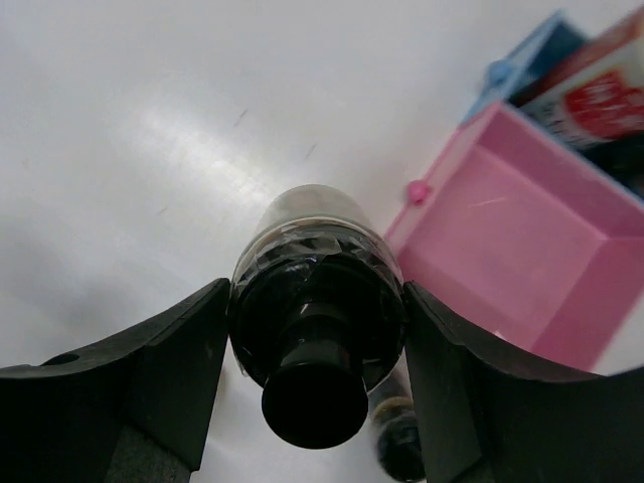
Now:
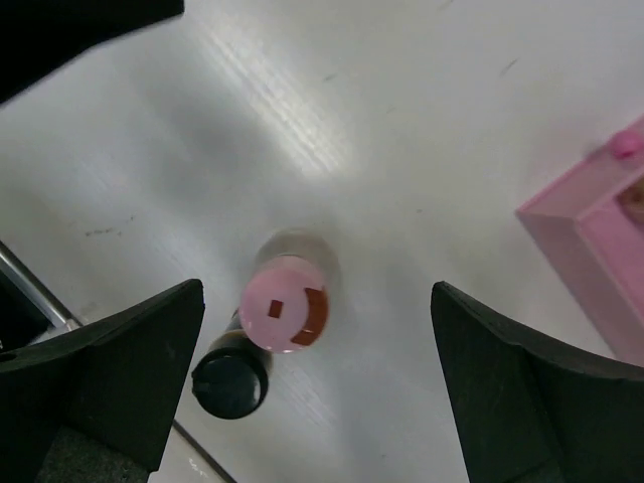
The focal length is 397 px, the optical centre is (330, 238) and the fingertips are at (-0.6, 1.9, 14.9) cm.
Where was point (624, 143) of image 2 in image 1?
[414, 193]
